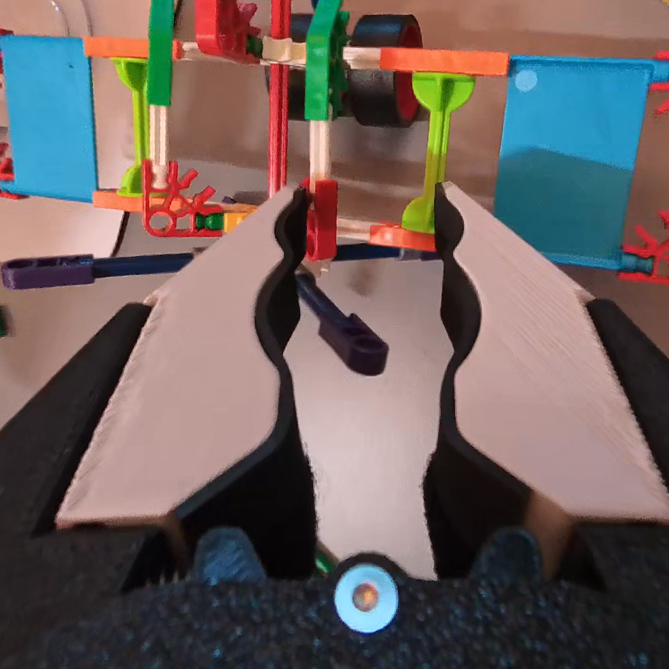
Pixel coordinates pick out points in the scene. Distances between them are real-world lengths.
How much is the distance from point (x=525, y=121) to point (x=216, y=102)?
~16.9cm
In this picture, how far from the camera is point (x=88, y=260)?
~16.0cm
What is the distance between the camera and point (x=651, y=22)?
~18.5cm
